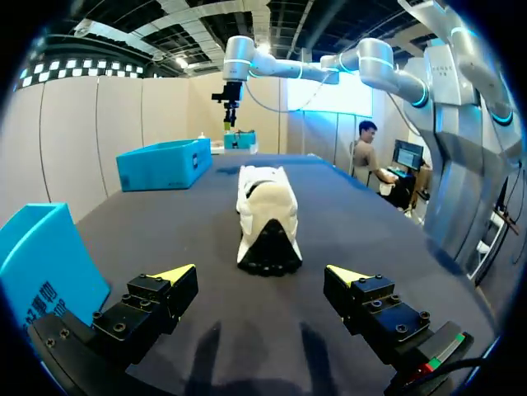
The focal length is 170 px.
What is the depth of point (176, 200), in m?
0.446
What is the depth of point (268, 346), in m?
0.131
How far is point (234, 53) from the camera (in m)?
0.450
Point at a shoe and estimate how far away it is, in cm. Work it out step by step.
Location: (265, 207)
Edge pixels: (240, 221), (297, 220)
Size in the image = √((297 - 240)² + (221 - 220)²) = 57 px
Actual size ≈ 7.5 cm
Distance = focal length · actual size / size in the image = 170 · 7.5 / 57 = 22.4 cm
